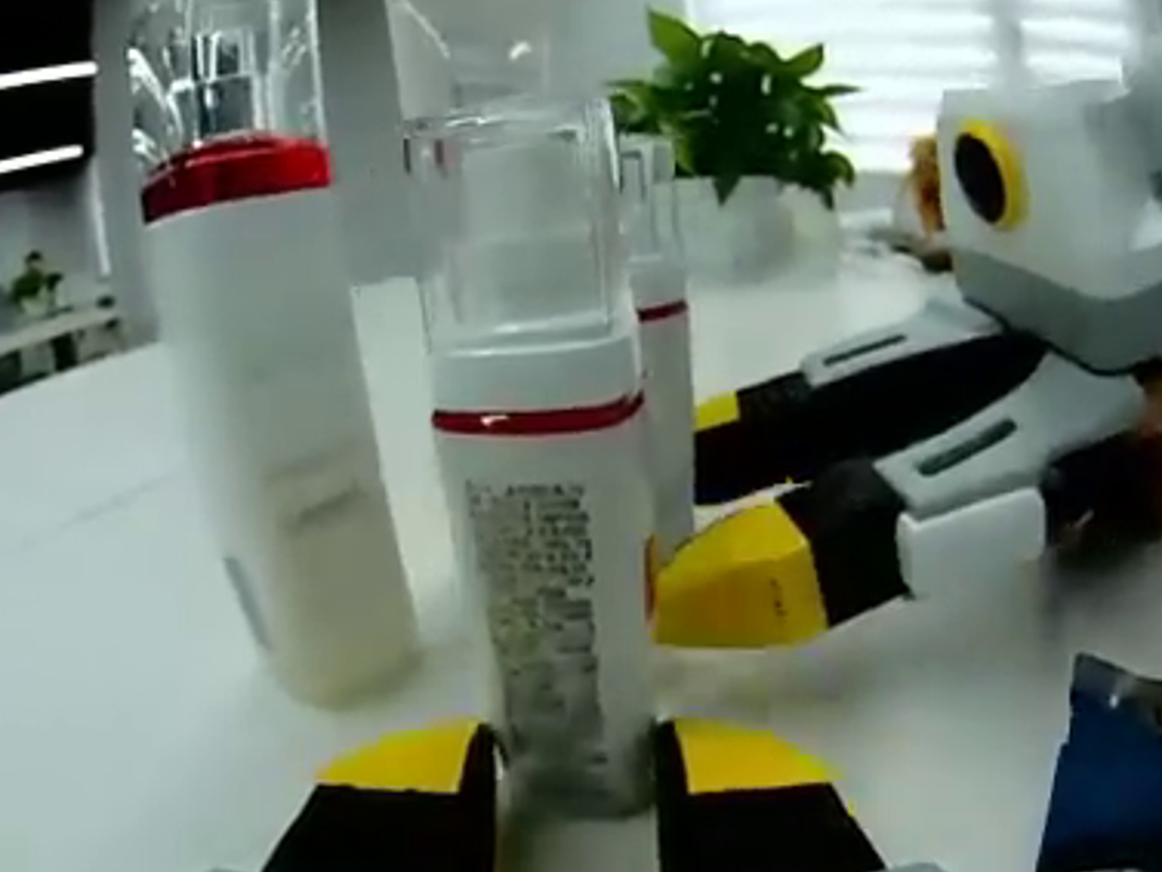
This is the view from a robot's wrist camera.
Width across the slim bottle @ column 531, row 321, please.
(A) 2.6cm (B) 3.8cm (C) 5.5cm

A

In terms of distance to the camera, which is greater: the taller red-collared bottle @ column 241, row 229 or the potted plant @ column 744, row 115?
(A) the potted plant (B) the taller red-collared bottle

A

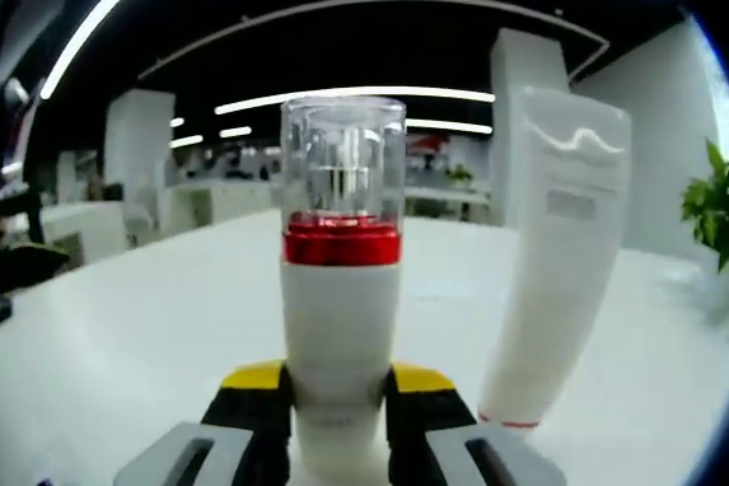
Width across the white bottle @ column 342, row 144, please.
(A) 3.8cm (B) 0.8cm (C) 1.8cm (D) 0.4cm

A

